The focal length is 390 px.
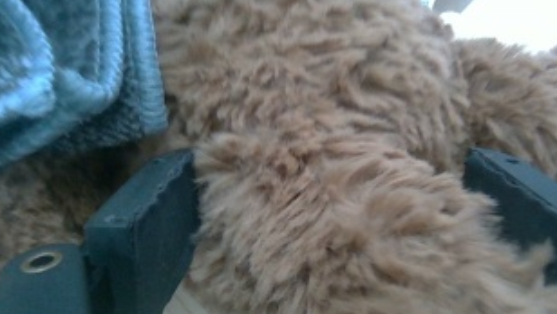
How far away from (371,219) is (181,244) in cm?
3.7

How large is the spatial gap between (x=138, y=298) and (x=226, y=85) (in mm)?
47

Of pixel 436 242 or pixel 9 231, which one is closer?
pixel 436 242

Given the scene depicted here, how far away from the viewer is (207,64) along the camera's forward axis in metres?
0.093

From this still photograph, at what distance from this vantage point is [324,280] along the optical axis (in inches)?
2.61

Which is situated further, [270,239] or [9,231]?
[9,231]

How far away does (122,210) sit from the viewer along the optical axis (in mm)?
68

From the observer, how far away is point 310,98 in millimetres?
83

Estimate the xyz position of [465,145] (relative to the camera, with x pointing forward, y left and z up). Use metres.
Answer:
(0.098, -0.048, 0.003)

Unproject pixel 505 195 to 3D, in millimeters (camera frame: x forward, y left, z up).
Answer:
(78, -46, -8)

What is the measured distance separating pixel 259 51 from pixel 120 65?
0.130 feet

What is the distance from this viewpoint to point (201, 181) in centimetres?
8.6

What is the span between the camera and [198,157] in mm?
88

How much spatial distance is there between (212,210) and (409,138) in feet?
0.145

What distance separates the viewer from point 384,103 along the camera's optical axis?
8.1 cm

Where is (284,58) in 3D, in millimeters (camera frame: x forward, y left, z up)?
(86, -1, 22)

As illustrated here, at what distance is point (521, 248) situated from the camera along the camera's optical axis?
72mm

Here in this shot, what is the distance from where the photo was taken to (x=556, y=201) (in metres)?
0.069

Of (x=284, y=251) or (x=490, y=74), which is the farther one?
(x=490, y=74)

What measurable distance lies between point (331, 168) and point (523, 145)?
0.210 ft

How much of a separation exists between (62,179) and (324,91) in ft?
0.247
